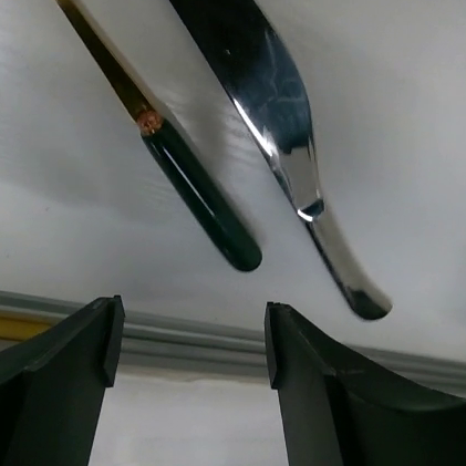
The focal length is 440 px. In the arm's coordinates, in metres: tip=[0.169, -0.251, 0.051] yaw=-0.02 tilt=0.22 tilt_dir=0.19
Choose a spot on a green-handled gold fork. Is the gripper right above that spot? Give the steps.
Green-handled gold fork: at (187, 194)
Where the gripper would land: (172, 228)
Gap right in the image ≈ 0.007 m
Gap up in the image ≈ 0.022 m
Image right, in the arm's axes = (cos(yaw), sin(yaw)) = (cos(-0.02), sin(-0.02)) = (1.000, -0.020)
Image up, in the arm's axes = (-sin(yaw), cos(yaw)) = (0.020, 1.000)
Move = gap right × image right + gap up × image up = 0.007 × (1.000, -0.020) + 0.022 × (0.020, 1.000) = (0.007, 0.022) m
Target = tip + move = (0.169, -0.251) + (0.007, 0.022) = (0.176, -0.229) m
Length of the move = √(0.007² + 0.022²) = 0.023 m
Lined up (within 0.02 m)? 0.023 ≥ 0.02, so no
